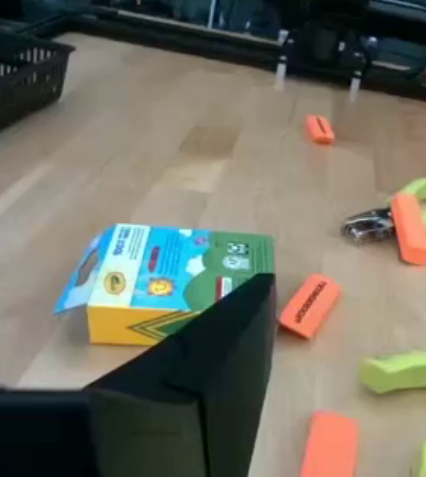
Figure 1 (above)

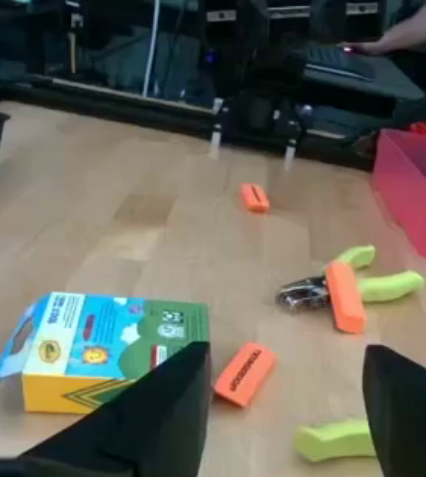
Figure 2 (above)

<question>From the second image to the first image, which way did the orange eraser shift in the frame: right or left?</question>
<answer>Right</answer>
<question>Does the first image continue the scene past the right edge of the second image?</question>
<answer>No</answer>
